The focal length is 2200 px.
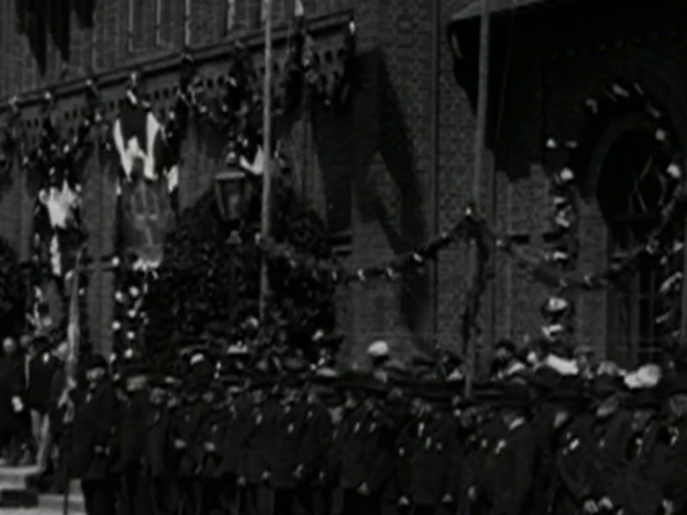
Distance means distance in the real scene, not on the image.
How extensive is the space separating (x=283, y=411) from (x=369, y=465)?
1664mm

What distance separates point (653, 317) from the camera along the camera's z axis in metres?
23.1

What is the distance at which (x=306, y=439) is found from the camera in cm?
1816

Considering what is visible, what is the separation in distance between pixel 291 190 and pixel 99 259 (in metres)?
7.35

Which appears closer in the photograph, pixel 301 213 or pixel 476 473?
pixel 476 473

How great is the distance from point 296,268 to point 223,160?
14.2ft

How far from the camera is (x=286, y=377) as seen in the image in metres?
19.5

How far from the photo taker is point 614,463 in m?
14.2

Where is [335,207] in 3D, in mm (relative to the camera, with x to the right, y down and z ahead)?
(-95, -589, 25790)

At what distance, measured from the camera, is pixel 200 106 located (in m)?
29.1

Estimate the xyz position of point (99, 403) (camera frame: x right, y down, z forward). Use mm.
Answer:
(-2414, 1448, 21871)

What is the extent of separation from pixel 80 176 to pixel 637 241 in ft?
40.8

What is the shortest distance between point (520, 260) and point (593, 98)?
2134mm

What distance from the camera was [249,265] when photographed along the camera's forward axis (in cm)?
2446

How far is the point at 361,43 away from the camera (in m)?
25.4

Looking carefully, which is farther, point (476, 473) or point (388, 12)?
point (388, 12)

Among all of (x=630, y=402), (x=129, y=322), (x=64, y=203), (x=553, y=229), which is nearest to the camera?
(x=630, y=402)

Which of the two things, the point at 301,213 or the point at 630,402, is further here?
the point at 301,213

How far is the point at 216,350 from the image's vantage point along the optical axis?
22.5m

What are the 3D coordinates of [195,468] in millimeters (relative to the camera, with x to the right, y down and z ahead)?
(-1348, 1925, 20153)

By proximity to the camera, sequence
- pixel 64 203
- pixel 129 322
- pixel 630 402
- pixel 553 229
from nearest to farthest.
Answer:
pixel 630 402 < pixel 553 229 < pixel 129 322 < pixel 64 203

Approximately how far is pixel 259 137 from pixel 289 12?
1.64 meters

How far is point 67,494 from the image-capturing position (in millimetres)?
22611
